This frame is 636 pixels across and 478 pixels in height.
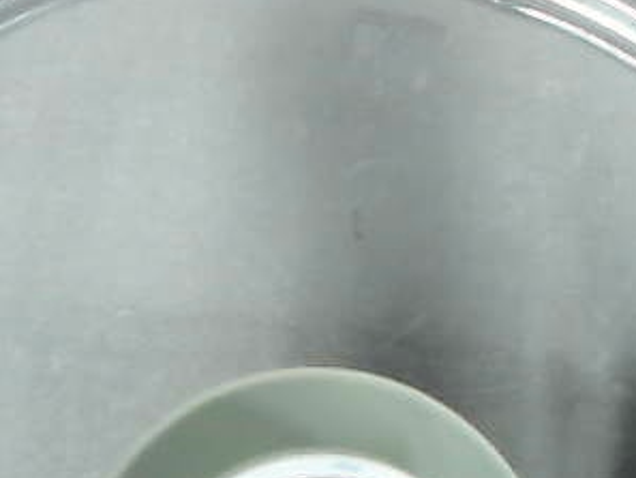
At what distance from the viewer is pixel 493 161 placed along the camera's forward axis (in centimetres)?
48.9

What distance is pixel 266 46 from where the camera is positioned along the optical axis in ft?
1.668

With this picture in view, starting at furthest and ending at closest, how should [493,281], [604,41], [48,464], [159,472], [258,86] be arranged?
[258,86], [493,281], [48,464], [604,41], [159,472]

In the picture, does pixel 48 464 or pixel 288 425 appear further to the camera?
pixel 48 464

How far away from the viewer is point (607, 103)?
1.642ft

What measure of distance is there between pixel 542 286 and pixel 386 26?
157 mm

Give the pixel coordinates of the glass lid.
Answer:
(262, 249)

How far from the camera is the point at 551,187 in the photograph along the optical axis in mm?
486

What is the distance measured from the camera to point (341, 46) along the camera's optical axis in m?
0.510

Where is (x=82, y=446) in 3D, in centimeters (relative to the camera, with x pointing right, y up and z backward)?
(-10.7, -9.5, -43.8)

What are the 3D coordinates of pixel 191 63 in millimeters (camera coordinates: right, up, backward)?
(-64, 88, -505)

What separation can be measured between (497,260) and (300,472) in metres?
0.378

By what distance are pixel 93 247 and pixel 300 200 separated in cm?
10.3

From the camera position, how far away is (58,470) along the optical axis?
434 millimetres

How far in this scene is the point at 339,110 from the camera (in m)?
0.497

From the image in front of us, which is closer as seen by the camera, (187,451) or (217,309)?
(187,451)

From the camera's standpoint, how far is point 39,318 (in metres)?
0.459

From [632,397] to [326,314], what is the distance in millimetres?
149
